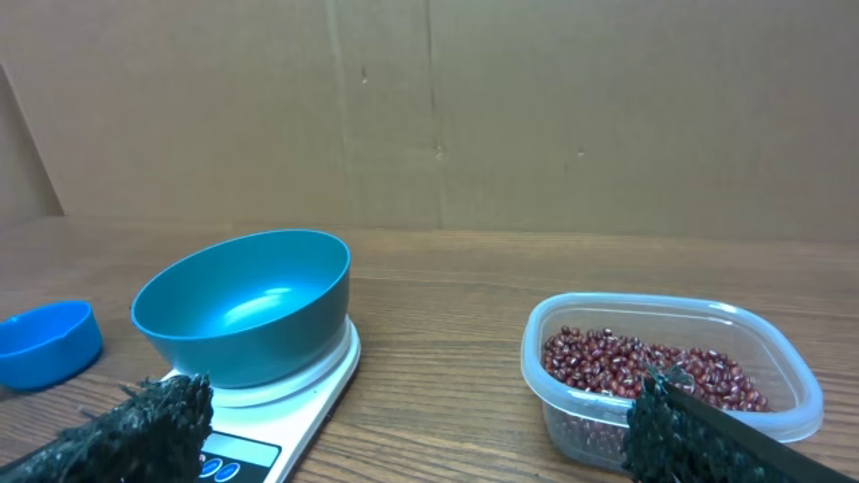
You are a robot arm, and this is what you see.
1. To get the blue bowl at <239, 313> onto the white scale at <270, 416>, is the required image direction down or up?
down
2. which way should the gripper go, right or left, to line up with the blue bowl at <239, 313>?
left
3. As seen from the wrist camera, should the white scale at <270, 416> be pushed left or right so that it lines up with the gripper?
right
